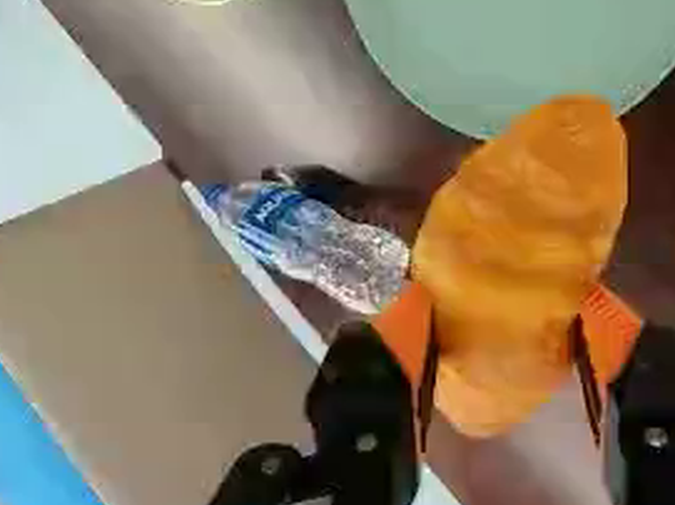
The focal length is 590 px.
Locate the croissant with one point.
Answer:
(531,240)

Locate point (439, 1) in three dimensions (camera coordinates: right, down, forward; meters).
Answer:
(0.064, -0.160, 0.372)

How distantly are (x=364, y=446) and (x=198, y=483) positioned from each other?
711mm

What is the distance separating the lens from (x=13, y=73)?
7.951 ft

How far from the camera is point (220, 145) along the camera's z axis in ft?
1.90

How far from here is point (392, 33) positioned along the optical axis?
1.308 ft

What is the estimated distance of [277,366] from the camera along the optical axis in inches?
34.63

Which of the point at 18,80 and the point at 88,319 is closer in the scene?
the point at 88,319

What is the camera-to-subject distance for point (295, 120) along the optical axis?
1.660ft

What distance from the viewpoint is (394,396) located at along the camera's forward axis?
14.0cm

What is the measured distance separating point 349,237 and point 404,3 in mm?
174

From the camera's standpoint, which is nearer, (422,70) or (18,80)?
(422,70)

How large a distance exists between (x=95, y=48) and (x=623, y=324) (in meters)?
0.62

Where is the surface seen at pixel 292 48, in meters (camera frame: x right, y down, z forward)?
(-0.032, -0.157, 0.479)

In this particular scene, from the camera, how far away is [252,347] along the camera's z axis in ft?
2.89

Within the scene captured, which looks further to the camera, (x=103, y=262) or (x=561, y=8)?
(x=103, y=262)

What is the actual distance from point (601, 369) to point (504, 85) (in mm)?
259

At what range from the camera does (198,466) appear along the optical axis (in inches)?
31.37
